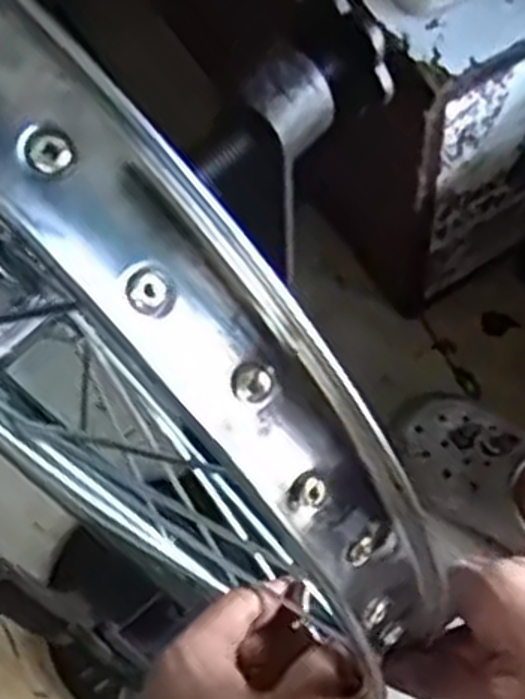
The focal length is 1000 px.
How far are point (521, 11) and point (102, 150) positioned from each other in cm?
55.8

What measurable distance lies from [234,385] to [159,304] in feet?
0.088

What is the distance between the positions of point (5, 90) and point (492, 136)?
591 mm

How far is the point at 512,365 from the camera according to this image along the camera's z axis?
91.2 cm

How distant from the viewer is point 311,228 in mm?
948

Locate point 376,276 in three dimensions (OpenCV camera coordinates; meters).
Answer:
(0.108, -0.067, 0.951)

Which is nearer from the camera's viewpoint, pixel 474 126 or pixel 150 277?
pixel 150 277

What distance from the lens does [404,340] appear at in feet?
3.082

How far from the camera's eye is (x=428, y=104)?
0.703m

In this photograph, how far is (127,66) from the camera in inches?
41.08

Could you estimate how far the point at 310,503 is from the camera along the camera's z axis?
26.6 cm

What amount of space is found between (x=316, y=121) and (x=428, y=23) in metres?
0.281

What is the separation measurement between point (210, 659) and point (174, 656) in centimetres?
1.3

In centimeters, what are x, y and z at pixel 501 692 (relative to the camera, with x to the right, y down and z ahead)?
(8.7, 12.5, 34.5)

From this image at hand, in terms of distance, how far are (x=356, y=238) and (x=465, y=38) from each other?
273 millimetres

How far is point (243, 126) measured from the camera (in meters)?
0.452

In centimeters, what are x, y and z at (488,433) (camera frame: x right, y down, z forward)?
(19.2, 7.1, 83.0)

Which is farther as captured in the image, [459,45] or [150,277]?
[459,45]

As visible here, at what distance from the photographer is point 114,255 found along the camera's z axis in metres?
0.239

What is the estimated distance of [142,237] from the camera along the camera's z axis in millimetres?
241
